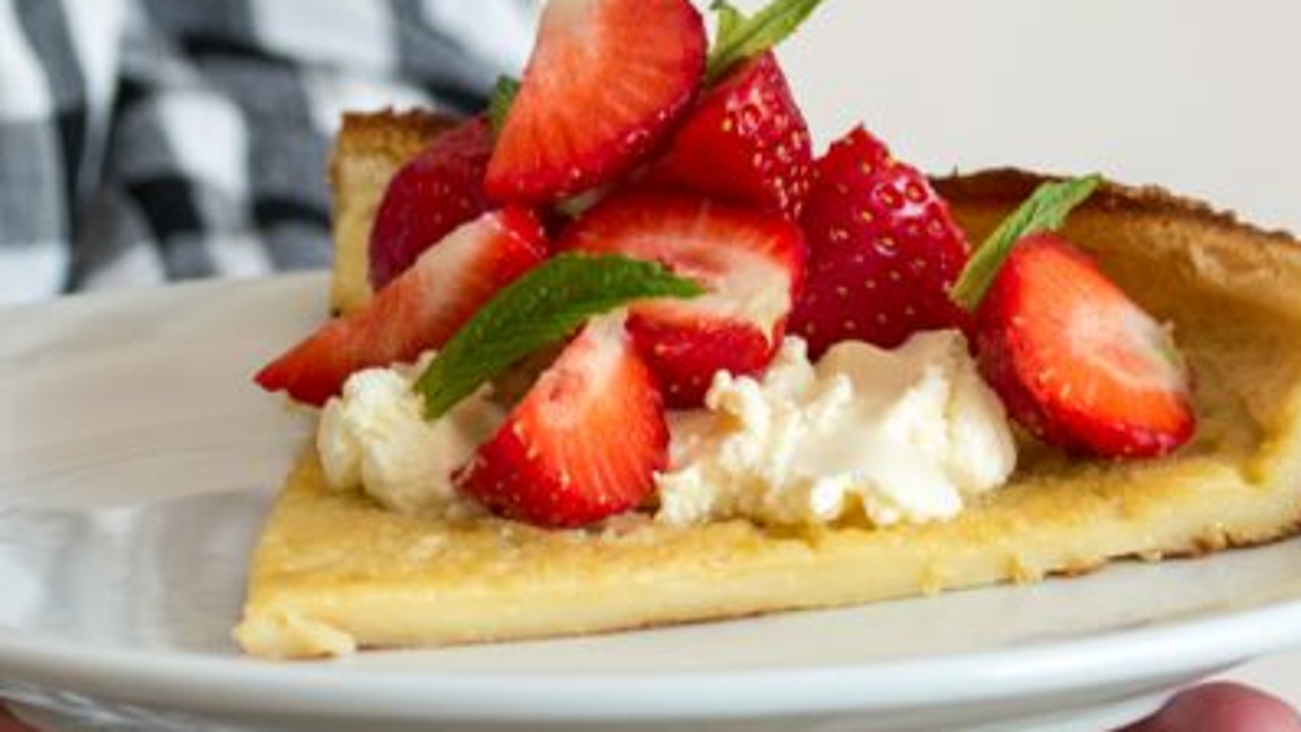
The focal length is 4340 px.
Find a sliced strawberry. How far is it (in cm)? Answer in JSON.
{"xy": [413, 305], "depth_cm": 51.9}
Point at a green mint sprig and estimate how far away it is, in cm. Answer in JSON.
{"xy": [540, 318], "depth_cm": 49.8}
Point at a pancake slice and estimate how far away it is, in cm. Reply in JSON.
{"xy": [1060, 514], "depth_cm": 48.4}
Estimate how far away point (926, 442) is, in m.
0.495
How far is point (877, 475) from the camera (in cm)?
48.6
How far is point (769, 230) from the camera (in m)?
0.520
